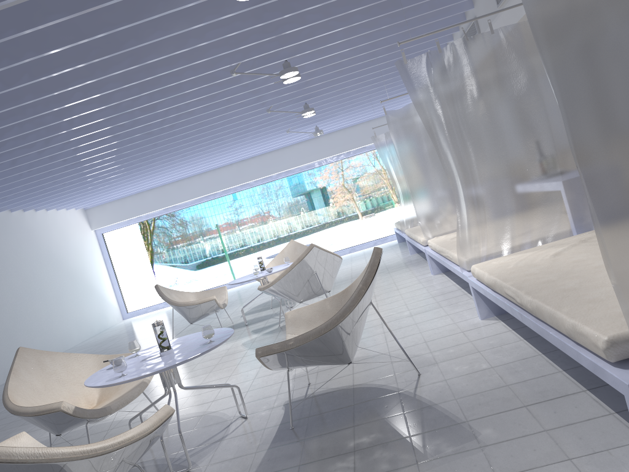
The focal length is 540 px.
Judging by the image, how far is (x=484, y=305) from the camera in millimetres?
3727

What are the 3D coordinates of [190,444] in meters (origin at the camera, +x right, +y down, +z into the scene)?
(-0.69, 1.16, 3.05)

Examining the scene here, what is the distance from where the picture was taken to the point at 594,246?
9.98 ft

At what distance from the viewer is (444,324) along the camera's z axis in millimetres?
3911

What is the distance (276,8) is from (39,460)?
3280 millimetres

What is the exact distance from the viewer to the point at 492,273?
125 inches

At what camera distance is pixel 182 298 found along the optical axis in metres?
6.64

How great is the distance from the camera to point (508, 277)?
9.64 ft

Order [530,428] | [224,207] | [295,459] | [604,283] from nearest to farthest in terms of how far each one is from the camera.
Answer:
[530,428] → [604,283] → [295,459] → [224,207]

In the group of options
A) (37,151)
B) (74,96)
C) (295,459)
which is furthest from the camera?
(37,151)

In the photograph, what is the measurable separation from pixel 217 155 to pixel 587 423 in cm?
839

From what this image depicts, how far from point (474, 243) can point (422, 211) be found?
225 centimetres

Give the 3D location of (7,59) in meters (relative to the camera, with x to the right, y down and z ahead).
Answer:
(-1.91, -1.09, 3.38)

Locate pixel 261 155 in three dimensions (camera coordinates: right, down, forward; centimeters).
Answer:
(-107, -163, 1105)

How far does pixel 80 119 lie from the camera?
5.15 m

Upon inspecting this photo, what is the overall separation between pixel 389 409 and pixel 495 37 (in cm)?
255

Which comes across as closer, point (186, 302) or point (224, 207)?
point (186, 302)

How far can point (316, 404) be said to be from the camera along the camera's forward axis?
3067 mm

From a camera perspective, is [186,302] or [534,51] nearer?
[534,51]

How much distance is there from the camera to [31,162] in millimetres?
6293

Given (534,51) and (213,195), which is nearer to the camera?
(534,51)

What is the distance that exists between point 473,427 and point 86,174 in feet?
22.6

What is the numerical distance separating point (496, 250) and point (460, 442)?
189cm
